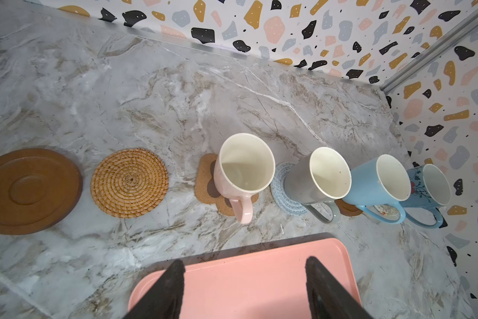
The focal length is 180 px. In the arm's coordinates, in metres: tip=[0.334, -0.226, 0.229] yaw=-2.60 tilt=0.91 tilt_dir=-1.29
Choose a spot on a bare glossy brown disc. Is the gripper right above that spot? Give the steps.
Bare glossy brown disc: pixel (37, 185)
Where the gripper would land: (197, 258)
Gap right in the image ≈ -0.223 m
Gap up in the image ≈ 0.089 m
Image right, in the arm's axes = (cos(yaw), sin(yaw)) = (cos(-2.60), sin(-2.60)) = (-0.857, -0.516)
Image up, in the arm's axes = (-sin(yaw), cos(yaw)) = (0.516, -0.857)
Move = gap right · image right + gap up · image up = -0.223 · (-0.857, -0.516) + 0.089 · (0.516, -0.857) = (0.237, 0.039) m
Goal = tip + move = (0.334, -0.226) + (0.237, 0.039) = (0.571, -0.187) m
Length of the move = √(0.237² + 0.039²) = 0.240 m
Lined up (within 0.02 m)? 0.240 ≥ 0.02, so no
